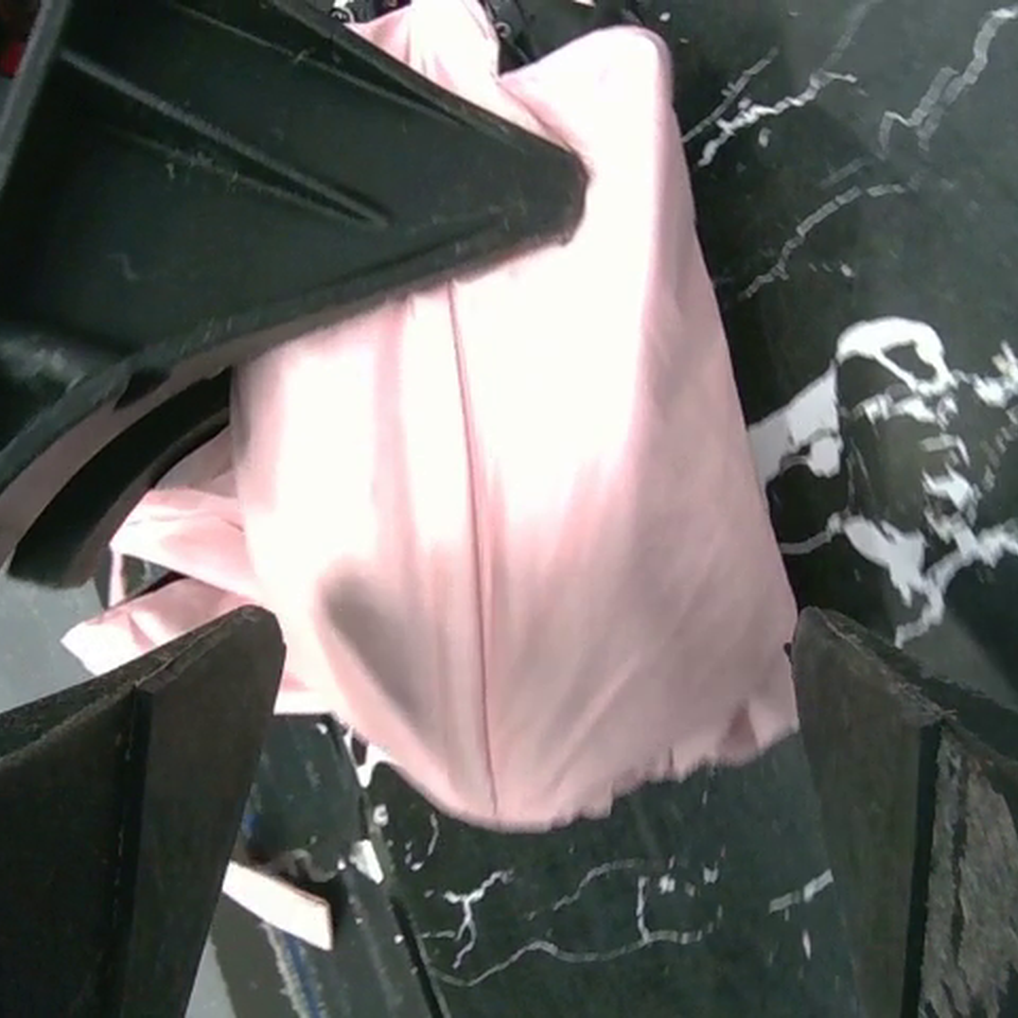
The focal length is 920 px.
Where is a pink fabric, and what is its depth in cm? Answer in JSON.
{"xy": [480, 499], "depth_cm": 14.8}
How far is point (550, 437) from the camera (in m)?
0.15
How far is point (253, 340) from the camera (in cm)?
14.0
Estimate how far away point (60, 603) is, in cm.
40.6
